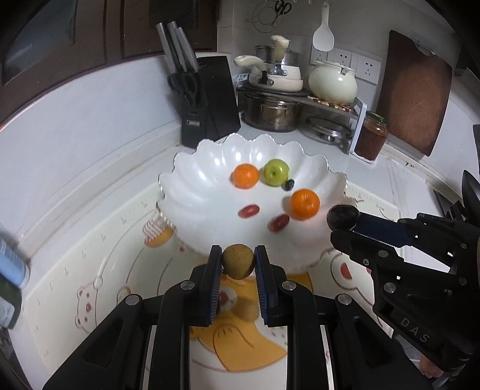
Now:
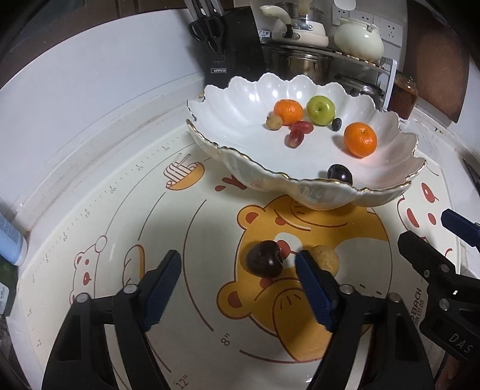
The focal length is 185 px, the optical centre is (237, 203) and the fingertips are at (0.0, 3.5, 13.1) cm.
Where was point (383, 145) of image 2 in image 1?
[327, 205]
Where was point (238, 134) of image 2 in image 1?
[202, 199]
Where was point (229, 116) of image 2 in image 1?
[195, 181]
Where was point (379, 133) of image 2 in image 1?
[324, 196]
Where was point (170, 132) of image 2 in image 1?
[148, 186]
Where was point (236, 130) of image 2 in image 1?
[200, 195]
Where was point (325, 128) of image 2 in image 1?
[278, 188]
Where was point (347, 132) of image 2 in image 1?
[293, 198]
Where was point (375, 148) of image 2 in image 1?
[317, 210]
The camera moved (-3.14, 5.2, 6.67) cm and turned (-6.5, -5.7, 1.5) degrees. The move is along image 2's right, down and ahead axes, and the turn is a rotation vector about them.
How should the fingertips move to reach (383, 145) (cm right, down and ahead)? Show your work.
In image 1: (327, 205)
Lens distortion: too large to triangulate
Depth ≈ 18.7 cm
Right of the camera ≈ 20.3 cm
Down from the camera ≈ -8.1 cm
Offset = (right, down, depth) - fingertips = (20.3, -8.1, 18.7) - (0.0, 3.5, 13.1) = (20.3, -11.6, 5.6) cm
Is that point where the fingertips would close? no
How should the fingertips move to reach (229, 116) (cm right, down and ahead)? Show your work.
In image 1: (195, 181)
Lens distortion: too large to triangulate
Depth ≈ 24.1 cm
Right of the camera ≈ -1.2 cm
Down from the camera ≈ -12.4 cm
Offset = (right, down, depth) - fingertips = (-1.2, -12.4, 24.1) - (0.0, 3.5, 13.1) = (-1.2, -15.9, 11.0) cm
Is that point where the fingertips would close? no
